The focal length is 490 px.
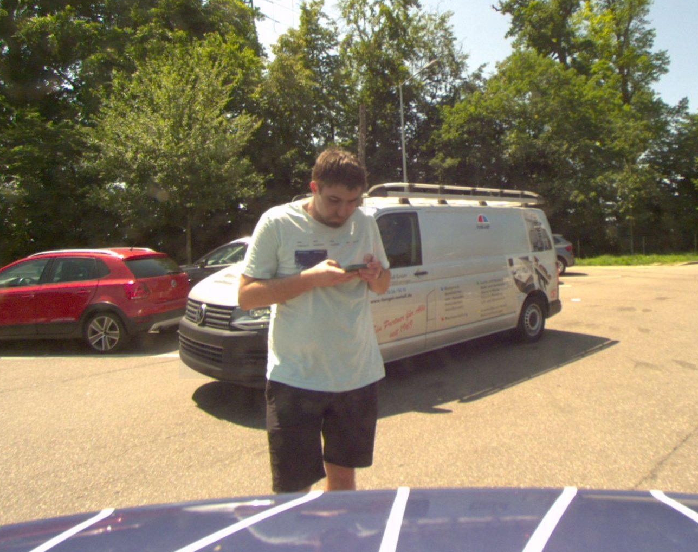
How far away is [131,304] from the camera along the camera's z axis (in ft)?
24.2

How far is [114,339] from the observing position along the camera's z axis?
7.29 meters

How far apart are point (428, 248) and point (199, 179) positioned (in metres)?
12.6

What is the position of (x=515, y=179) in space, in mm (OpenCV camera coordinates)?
(9529, -5401, 26522)

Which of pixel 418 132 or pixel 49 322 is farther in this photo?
pixel 418 132

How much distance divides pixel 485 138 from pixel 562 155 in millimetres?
4335

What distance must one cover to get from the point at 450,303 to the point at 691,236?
116 feet

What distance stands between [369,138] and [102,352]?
23.5 meters

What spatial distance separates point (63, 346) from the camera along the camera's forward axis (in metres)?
7.45

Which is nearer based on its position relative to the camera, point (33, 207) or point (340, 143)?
point (33, 207)

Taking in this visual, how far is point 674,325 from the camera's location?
25.9 ft

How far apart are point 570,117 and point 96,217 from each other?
2706 cm

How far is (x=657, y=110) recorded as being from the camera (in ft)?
104

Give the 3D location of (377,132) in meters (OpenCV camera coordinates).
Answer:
(1.94, -8.46, 28.40)

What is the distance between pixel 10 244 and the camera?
2138cm

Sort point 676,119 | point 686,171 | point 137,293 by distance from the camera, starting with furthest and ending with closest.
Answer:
point 676,119 → point 686,171 → point 137,293

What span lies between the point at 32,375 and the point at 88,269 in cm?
151

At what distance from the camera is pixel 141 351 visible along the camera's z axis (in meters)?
8.30

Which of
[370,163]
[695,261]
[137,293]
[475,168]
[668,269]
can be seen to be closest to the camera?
[137,293]

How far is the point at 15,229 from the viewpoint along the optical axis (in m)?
21.8

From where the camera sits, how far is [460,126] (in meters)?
25.8

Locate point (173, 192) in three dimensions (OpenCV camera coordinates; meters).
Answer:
(-5.71, -2.84, 17.27)

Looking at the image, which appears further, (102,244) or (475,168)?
(475,168)
